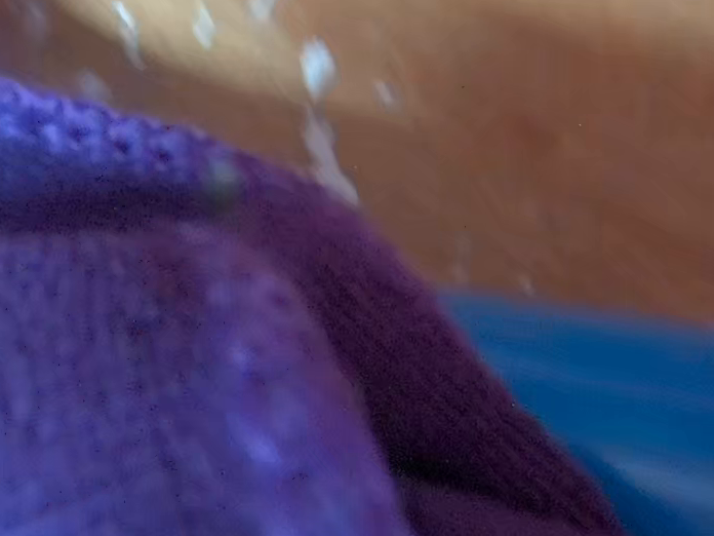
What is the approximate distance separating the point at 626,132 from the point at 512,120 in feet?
0.069

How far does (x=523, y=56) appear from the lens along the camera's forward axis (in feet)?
0.529

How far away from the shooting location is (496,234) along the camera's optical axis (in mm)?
161

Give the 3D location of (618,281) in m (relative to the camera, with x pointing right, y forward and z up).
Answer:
(0.048, 0.164, -0.002)

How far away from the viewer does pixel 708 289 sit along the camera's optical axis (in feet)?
0.542

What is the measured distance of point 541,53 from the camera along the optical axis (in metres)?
0.162

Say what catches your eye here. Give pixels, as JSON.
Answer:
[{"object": "purple cloth", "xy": [117, 390]}]

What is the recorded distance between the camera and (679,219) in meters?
0.165

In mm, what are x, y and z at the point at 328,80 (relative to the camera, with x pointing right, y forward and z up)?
(-7, 157, 39)

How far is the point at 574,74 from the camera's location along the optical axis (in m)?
0.162

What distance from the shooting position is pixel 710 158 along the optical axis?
0.165m

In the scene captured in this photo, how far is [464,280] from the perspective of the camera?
16.1 centimetres
